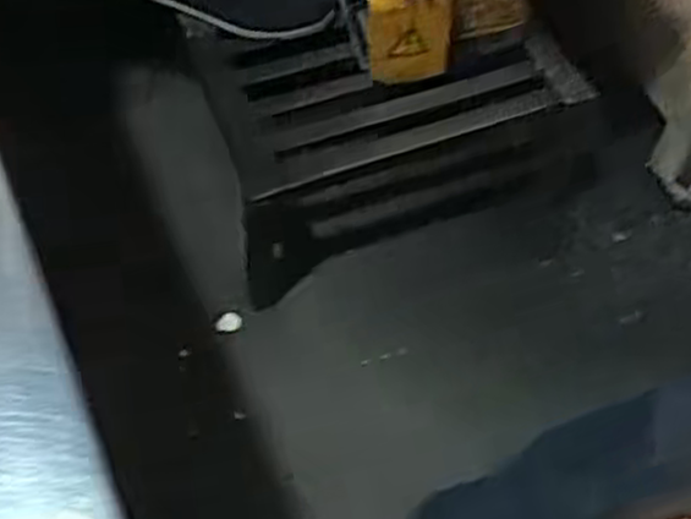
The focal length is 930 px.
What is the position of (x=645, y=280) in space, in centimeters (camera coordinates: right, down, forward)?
(43.6, 3.1, 138.5)

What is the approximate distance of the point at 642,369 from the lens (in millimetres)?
1367

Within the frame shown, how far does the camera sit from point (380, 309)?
1338 millimetres

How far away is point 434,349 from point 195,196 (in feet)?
1.365

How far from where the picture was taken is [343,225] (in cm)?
134.0

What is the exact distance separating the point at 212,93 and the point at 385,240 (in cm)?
34.5

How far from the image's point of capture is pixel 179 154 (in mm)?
1348

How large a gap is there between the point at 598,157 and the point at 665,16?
232 millimetres

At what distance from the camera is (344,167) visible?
1125 millimetres

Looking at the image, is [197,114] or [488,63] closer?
[488,63]

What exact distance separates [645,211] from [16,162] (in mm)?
900

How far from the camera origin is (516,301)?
1383 millimetres

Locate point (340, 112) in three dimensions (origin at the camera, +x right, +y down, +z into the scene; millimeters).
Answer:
(-6, -186, 1170)

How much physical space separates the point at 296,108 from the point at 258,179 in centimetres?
12.6

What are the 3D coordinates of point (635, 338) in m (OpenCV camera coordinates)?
(0.418, 0.114, 1.374)

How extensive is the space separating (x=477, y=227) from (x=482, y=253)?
40 millimetres

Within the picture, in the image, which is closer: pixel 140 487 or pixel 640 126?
pixel 140 487

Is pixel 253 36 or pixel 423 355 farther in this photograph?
pixel 423 355

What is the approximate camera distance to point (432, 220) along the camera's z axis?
4.519ft

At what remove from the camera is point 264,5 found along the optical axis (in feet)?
4.245

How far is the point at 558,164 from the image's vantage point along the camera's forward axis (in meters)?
1.413
